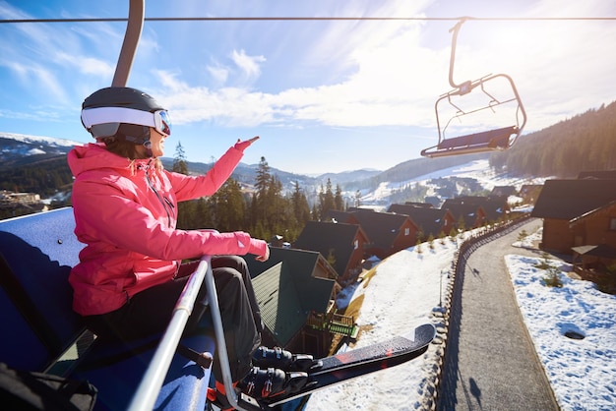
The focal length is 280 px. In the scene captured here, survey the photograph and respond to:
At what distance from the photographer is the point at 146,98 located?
2.55m

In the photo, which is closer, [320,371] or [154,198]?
[154,198]

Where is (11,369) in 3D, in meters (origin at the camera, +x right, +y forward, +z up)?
(-0.99, 0.93, -0.55)

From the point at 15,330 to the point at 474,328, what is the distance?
15647 mm

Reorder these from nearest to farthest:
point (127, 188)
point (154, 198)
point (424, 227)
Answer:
point (127, 188)
point (154, 198)
point (424, 227)

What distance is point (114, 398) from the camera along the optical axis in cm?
174

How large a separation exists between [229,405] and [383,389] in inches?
359

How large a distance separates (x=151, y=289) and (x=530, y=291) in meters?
20.1

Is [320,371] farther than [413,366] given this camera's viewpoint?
No

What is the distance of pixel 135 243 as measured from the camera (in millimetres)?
1953

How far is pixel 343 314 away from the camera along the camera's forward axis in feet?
66.0

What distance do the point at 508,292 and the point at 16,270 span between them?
2098 cm

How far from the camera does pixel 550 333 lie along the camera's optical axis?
11.8 m

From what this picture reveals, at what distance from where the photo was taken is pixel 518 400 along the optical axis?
344 inches

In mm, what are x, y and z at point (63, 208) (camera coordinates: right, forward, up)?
(-2651, 3014, -37)

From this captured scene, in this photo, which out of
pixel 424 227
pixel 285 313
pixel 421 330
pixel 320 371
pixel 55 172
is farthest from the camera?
pixel 55 172

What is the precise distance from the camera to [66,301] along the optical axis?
2.25 metres

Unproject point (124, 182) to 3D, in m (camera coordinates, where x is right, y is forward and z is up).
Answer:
(-1.42, 2.14, 0.18)

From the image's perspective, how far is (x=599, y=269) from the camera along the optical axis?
18734 millimetres

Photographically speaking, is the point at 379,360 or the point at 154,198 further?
the point at 379,360

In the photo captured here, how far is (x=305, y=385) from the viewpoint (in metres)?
3.22

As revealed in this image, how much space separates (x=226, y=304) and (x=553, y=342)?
47.4 feet

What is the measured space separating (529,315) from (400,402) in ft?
30.3
